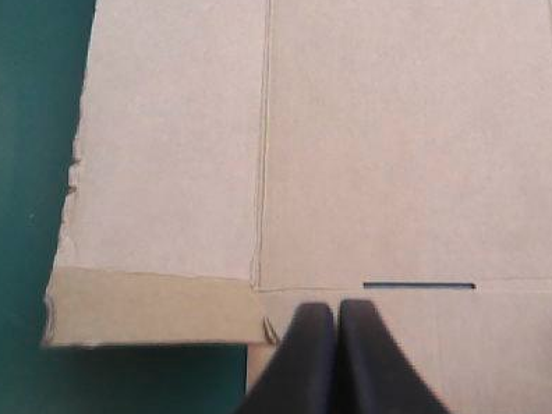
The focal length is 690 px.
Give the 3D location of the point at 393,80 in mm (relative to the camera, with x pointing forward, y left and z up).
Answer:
(404, -70, 76)

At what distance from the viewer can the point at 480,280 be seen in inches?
14.20

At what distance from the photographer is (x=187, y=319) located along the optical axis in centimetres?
30.2

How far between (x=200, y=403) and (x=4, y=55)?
23.5 centimetres

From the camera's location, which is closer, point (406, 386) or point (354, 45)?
point (406, 386)

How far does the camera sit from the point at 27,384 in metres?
0.357

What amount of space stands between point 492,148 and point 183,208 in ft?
0.583

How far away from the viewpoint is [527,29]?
411 mm

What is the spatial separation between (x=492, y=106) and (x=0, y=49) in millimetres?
293

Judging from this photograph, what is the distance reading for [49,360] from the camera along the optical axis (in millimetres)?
360

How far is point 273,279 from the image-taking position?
1.207ft

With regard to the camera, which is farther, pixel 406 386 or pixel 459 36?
pixel 459 36

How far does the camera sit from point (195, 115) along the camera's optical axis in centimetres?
40.0

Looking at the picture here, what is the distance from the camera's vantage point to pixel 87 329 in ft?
0.889

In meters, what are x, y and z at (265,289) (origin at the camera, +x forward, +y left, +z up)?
(0.367, 0.005, -0.043)

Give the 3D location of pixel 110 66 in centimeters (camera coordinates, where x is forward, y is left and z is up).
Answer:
(41.3, 9.7, 8.3)

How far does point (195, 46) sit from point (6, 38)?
113 millimetres

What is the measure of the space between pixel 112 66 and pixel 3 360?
0.172 m

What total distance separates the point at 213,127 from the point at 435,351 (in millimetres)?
173

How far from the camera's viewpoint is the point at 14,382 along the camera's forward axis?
358mm
